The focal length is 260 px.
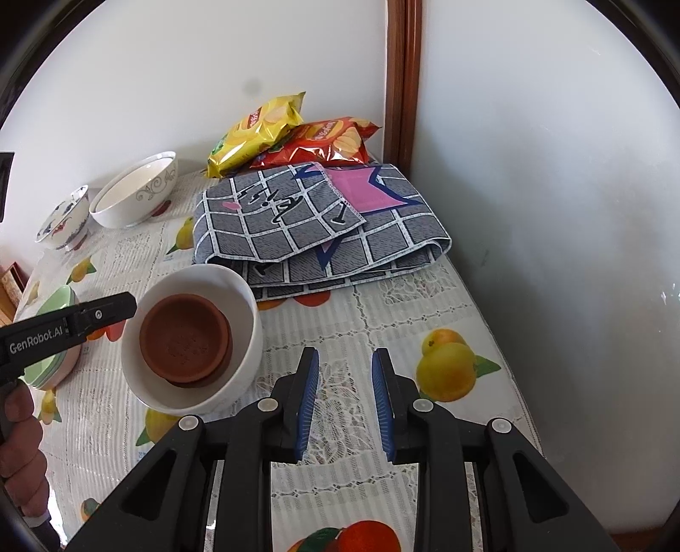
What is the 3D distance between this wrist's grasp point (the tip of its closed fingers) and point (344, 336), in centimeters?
9.0

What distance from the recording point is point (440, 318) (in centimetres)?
22.9

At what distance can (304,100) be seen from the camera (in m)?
0.42

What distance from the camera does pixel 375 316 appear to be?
9.11 inches

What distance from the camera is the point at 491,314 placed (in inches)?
15.24

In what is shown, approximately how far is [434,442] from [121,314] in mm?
189

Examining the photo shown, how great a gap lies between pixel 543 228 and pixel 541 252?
31 millimetres

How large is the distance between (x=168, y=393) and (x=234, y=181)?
0.877ft

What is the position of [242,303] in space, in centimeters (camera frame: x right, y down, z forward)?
(-7.7, 1.1, 18.5)

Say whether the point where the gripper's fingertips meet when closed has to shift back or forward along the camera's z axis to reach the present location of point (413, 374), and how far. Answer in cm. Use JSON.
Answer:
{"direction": "forward", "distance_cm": 6.9}

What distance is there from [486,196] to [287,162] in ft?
1.01

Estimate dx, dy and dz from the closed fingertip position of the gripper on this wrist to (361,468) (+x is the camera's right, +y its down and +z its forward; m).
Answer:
(0.010, 0.090, 0.025)

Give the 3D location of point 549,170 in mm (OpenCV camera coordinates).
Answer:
(234, -137, 208)

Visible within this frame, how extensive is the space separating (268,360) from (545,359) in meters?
0.34

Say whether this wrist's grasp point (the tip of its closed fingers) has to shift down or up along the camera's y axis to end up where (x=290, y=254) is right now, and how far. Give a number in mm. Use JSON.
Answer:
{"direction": "up", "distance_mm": 69}

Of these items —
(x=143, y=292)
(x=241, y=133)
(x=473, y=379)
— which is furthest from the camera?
(x=241, y=133)

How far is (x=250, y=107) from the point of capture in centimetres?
40.1

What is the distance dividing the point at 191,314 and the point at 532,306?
1.289 ft

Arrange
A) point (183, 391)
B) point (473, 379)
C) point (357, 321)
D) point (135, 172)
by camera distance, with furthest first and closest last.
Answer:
point (135, 172), point (357, 321), point (473, 379), point (183, 391)

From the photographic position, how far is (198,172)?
1.426 ft

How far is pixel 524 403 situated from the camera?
0.576 ft

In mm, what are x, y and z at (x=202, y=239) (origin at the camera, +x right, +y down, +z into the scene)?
(-135, -47, 218)

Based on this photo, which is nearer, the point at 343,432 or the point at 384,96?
the point at 343,432

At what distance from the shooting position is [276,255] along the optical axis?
0.24 metres

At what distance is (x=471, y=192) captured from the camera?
0.37 m

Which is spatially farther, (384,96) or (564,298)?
(384,96)

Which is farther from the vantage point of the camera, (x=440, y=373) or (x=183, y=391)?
(x=440, y=373)
